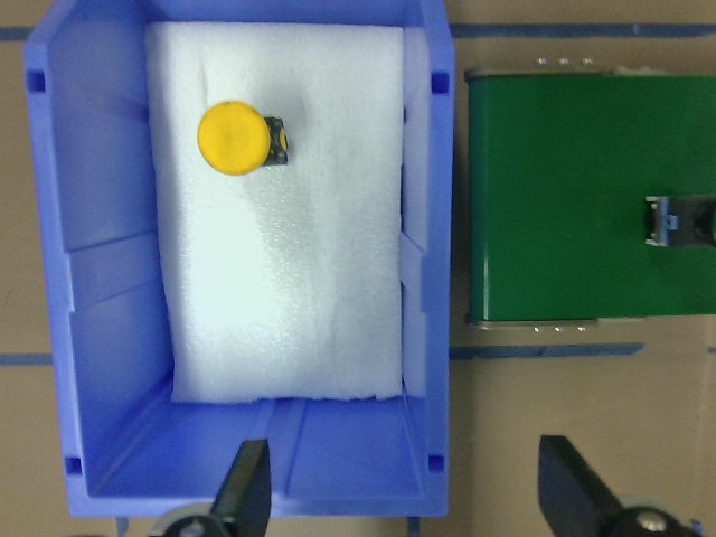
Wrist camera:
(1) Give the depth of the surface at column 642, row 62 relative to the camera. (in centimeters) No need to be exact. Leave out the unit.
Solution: 38
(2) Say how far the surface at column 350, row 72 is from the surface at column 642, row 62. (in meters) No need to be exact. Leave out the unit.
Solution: 0.22
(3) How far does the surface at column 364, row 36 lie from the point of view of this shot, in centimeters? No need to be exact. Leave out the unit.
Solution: 34
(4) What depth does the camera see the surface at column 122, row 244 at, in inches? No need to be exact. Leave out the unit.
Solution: 12
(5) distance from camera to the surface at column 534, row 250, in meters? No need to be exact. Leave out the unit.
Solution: 0.32
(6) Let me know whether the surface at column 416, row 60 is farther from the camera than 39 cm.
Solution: No.
